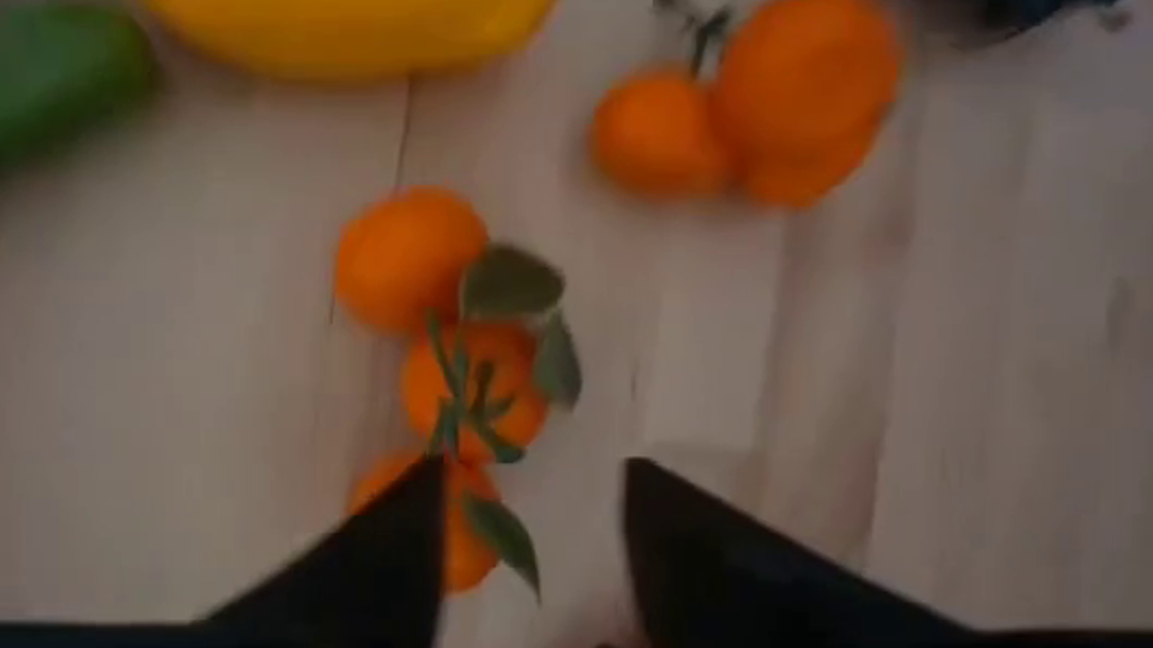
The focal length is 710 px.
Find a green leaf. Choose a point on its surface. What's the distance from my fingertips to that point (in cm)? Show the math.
Where the fingertips would meet: at (548, 496), depth ≈ 11.0 cm
Green leaf: at (514, 283), depth ≈ 17.4 cm
Ahead = object depth - fingertip depth = 17.4 - 11.0 = 6.4 cm
Right of the fingertips ≈ -0.2 cm
Down from the fingertips ≈ -4.1 cm
Distance = √(ahead² + right² + down²) = √(6.4² + (-0.2)² + (-4.1)²) = 7.6 cm
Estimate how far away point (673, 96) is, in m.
0.189
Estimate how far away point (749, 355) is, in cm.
24.1
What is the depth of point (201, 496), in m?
0.209
